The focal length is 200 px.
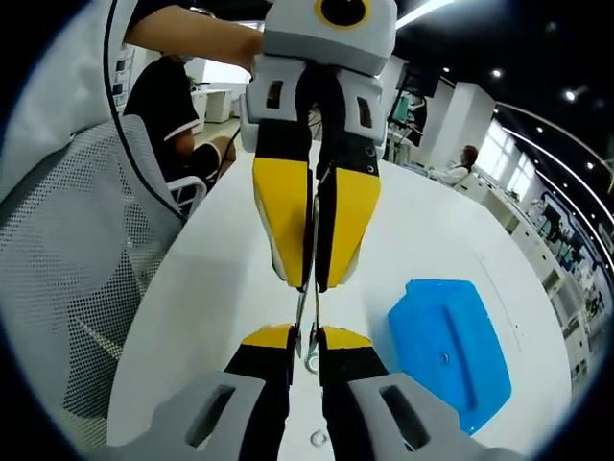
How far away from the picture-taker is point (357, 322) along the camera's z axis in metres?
0.19

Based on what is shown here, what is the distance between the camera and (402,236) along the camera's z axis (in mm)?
329

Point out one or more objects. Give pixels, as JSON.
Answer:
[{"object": "mesh chair", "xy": [85, 250]}]

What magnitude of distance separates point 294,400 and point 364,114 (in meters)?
0.20

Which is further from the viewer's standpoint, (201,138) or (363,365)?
(201,138)

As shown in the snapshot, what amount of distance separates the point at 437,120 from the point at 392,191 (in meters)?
4.36

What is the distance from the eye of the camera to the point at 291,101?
0.08m

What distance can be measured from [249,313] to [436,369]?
16.6 centimetres

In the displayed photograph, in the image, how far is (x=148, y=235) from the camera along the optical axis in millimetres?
191

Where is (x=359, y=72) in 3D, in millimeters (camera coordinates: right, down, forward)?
(32, -104, 96)

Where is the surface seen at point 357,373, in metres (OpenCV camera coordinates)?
(0.018, 0.052, 0.063)

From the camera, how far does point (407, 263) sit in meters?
0.28

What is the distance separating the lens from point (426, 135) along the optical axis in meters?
3.38

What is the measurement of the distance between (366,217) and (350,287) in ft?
0.52

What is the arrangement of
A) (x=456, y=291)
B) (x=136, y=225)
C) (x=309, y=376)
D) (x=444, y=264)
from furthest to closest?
(x=444, y=264) → (x=456, y=291) → (x=136, y=225) → (x=309, y=376)

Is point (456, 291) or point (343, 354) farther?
point (456, 291)

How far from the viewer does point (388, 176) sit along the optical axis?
572 mm

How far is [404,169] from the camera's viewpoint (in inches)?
27.99
